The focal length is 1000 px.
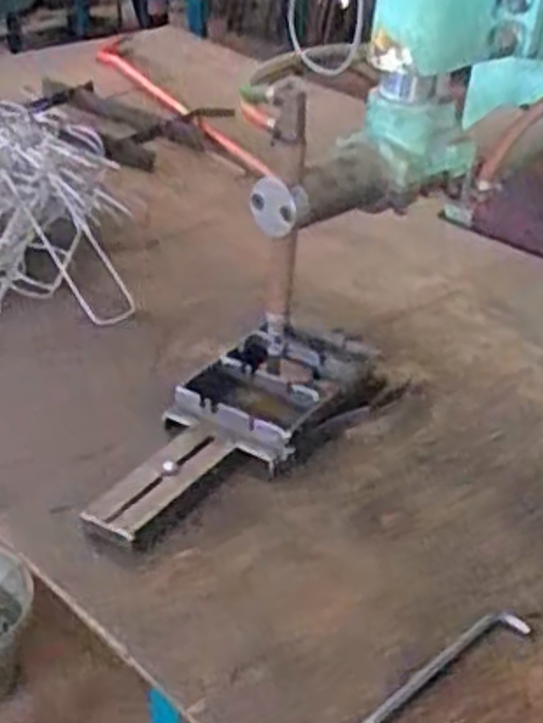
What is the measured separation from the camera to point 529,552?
911 mm

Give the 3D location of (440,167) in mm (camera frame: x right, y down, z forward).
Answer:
(176, -202, 1070)

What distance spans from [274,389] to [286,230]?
0.171 meters

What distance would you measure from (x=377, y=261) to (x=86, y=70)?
0.936m

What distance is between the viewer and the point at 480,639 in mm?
812

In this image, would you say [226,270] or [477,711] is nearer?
[477,711]

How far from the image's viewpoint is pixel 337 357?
1124 mm

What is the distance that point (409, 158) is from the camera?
3.502ft

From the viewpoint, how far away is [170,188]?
1.484m

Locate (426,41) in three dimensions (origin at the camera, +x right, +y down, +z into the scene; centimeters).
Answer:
(15.7, -32.6, 105.0)

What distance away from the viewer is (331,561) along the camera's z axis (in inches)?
35.19

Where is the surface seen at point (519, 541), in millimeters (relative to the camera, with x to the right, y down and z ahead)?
(228, 167, 923)

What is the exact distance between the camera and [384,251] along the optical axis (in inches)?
54.49

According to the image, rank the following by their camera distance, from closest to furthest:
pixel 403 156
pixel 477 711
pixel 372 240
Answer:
pixel 477 711, pixel 403 156, pixel 372 240

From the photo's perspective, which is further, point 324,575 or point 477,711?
point 324,575

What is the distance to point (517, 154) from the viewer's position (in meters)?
1.239

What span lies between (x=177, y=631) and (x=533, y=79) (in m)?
0.838

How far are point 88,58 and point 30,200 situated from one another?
0.820m

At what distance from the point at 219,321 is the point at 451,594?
0.484 m

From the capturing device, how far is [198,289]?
1.308 meters

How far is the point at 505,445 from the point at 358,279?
0.350m

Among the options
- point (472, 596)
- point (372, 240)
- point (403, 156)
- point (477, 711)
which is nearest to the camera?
point (477, 711)

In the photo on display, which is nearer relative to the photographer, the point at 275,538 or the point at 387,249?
the point at 275,538
